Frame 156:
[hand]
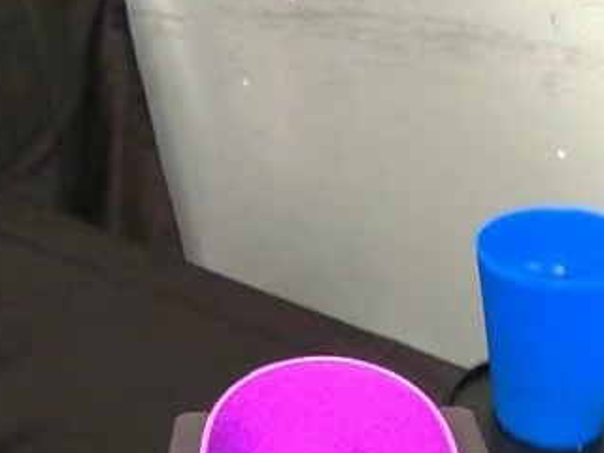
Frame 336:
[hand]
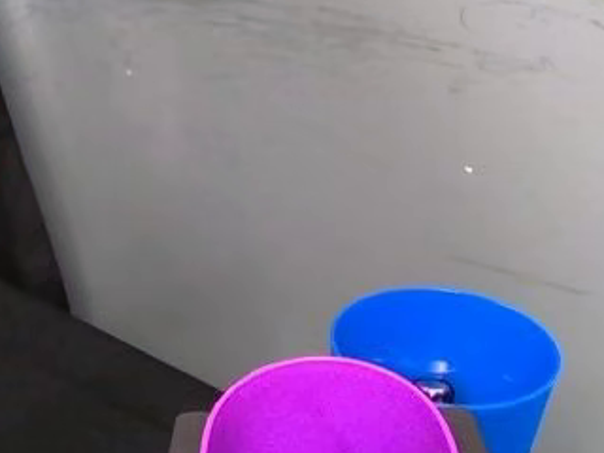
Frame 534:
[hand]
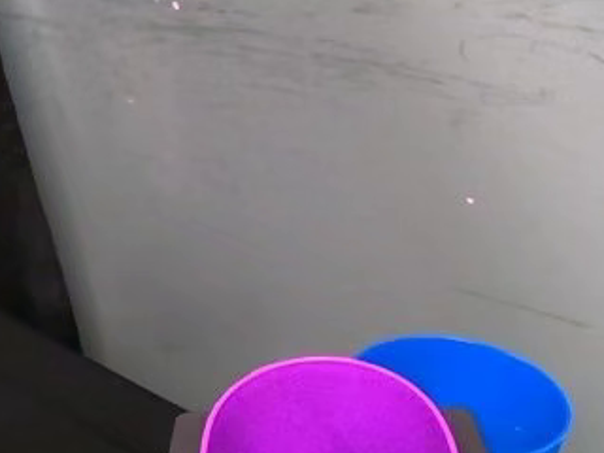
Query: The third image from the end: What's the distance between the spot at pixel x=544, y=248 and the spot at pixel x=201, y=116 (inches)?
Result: 29.7 inches
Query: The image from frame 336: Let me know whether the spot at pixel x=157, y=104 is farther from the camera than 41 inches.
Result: no
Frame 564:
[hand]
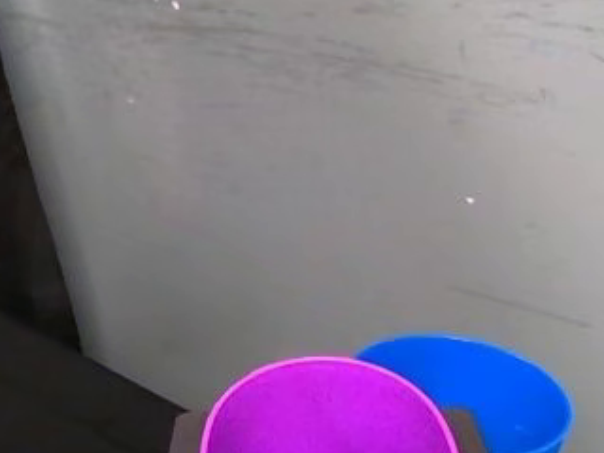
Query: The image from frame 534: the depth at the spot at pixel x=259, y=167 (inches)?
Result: 29.6 inches
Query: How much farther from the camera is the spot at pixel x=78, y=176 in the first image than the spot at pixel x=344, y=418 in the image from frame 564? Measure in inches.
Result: 30.7 inches
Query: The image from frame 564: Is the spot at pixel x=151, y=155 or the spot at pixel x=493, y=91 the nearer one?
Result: the spot at pixel x=493, y=91
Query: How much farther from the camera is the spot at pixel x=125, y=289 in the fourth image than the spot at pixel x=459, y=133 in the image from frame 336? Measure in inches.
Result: 14.4 inches
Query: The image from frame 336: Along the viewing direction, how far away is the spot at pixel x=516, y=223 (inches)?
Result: 24.7 inches
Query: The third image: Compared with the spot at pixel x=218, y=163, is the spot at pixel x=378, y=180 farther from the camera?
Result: no
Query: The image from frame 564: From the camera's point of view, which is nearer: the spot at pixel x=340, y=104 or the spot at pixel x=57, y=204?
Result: the spot at pixel x=340, y=104
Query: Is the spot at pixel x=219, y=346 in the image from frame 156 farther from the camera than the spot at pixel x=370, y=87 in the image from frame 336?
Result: no
